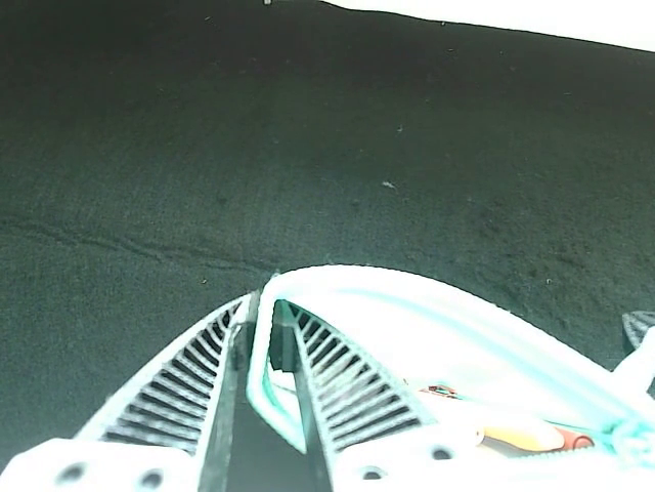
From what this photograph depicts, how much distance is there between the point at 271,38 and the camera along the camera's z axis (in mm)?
440

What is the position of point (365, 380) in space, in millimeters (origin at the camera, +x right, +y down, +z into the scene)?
(8, 29, 99)

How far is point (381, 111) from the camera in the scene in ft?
1.226

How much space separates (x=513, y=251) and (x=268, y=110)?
0.234m

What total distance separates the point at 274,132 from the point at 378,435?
336mm

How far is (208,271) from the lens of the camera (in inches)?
13.65

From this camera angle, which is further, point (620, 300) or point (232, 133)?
point (232, 133)

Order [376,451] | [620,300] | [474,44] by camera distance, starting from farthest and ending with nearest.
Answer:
[474,44] → [620,300] → [376,451]

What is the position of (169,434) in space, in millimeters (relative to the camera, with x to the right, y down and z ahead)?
(-30, 35, 87)

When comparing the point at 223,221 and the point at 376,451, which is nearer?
the point at 376,451

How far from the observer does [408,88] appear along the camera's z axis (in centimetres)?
37.7

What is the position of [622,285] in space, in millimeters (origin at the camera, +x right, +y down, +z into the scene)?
(174, 24, 274)

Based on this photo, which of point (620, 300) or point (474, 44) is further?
point (474, 44)

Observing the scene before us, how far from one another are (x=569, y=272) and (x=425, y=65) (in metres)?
0.204

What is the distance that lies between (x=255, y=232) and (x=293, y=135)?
91 millimetres

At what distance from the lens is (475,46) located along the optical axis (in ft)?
1.243

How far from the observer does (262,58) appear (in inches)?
16.99

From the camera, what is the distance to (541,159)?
0.322 meters

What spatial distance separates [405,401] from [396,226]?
241 millimetres

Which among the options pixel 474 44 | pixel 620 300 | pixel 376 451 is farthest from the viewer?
pixel 474 44

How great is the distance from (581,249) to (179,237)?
286 millimetres

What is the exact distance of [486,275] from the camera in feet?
0.972

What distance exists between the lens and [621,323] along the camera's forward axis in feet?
0.873
